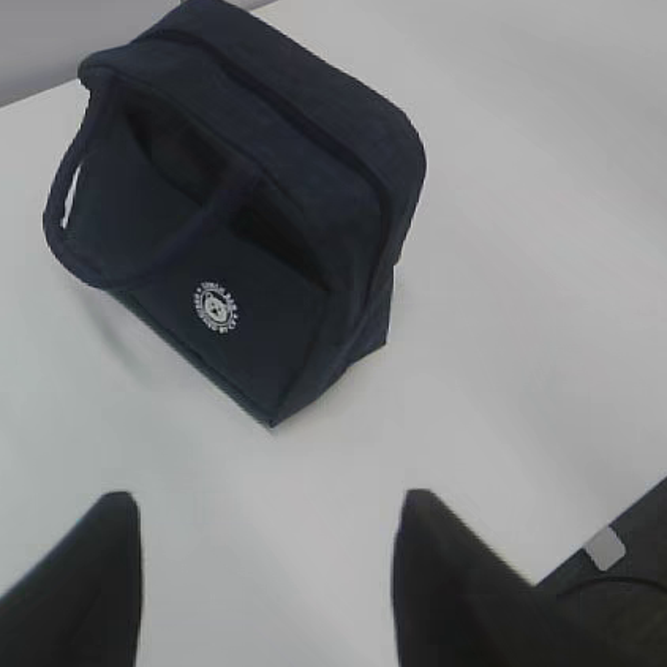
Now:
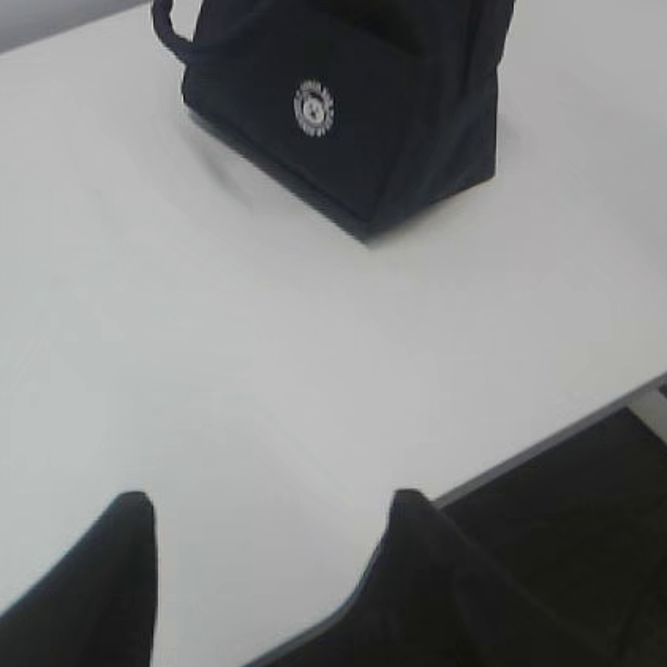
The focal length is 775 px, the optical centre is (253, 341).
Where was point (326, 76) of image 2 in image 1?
[229, 285]
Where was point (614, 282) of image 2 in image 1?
[503, 467]
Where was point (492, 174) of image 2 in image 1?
[385, 341]
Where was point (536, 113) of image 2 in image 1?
[421, 263]
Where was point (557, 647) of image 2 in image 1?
on the gripper
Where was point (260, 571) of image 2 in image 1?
out of view
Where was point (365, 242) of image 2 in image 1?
[269, 427]
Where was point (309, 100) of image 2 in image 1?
[210, 298]
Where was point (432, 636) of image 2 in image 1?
on the gripper
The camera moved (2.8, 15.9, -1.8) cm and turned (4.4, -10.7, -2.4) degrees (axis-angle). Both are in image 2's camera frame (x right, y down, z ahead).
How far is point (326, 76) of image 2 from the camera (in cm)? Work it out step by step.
Same point in image 1: (229, 285)
Lens distortion: small
Without the rotation = (229, 285) rotated by (-4.4, 10.7, 2.4) degrees = (376, 347)
Shift in y = 347 - 76 = 271 px
Pixels from centre = 347 - 341 = 6 px
Depth = (focal length × move down - pixels from centre × move ahead) / shift = (775 × 15.9 - 6 × (-1.8)) / 271 = (12322.5 - (-10.8)) / 271 = 12333.3 / 271 = 45.5 cm
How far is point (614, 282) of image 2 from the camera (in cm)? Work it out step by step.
Same point in image 1: (503, 467)
Lens distortion: small
Without the rotation = (503, 467) rotated by (-4.4, 10.7, 2.4) degrees = (674, 557)
Shift in y = 557 - 282 = 275 px
Pixels from centre = 557 - 341 = 216 px
Depth = (focal length × move down - pixels from centre × move ahead) / shift = (775 × 15.9 - 216 × (-1.8)) / 275 = (12322.5 - (-388.8)) / 275 = 12711.3 / 275 = 46.2 cm
